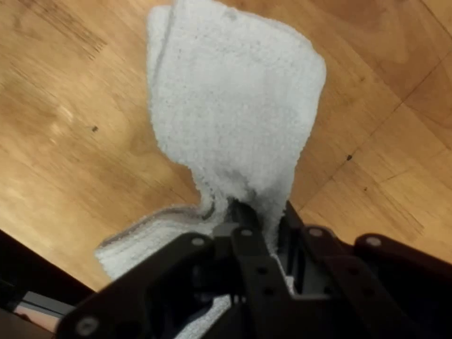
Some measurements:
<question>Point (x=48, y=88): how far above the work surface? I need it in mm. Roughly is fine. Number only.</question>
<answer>0</answer>
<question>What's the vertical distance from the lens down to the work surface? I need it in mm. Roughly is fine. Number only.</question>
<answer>353</answer>
